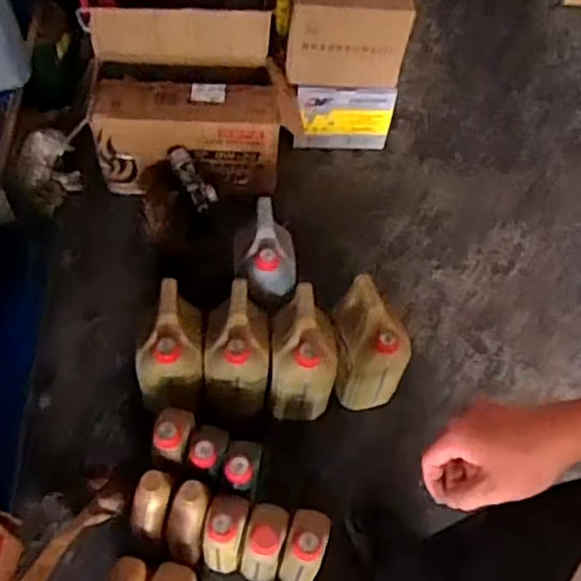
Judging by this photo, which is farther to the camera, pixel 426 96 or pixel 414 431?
pixel 426 96

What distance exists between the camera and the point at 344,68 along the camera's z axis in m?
1.68

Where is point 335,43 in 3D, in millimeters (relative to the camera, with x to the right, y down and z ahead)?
(105, -571, 1590)

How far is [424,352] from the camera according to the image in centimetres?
159.5

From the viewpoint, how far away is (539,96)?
2.10 m

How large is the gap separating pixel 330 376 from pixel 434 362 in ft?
1.24

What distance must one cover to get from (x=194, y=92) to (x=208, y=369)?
68.8 centimetres

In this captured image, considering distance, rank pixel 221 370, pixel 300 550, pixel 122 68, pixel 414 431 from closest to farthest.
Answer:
pixel 300 550, pixel 221 370, pixel 414 431, pixel 122 68

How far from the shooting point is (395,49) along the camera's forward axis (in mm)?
1671

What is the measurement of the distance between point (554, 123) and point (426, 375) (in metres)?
0.95

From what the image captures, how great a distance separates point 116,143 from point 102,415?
2.068 feet

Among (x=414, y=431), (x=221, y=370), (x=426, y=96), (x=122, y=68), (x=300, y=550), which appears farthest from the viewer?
(x=426, y=96)

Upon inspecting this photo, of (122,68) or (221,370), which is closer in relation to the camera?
(221,370)

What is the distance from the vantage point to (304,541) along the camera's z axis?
1.12 m

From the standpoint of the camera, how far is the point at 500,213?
72.86 inches

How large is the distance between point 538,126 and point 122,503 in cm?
154.6

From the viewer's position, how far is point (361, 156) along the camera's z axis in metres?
1.91

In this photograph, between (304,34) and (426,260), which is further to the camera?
(426,260)

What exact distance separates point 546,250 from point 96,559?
1275mm

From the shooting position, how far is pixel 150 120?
1.57 metres

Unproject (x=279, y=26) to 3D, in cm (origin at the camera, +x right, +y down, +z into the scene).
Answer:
(-3.0, -72.0, 187.5)

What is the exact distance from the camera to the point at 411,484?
1.53m

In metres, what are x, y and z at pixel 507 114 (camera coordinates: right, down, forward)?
(0.652, -0.528, 2.069)
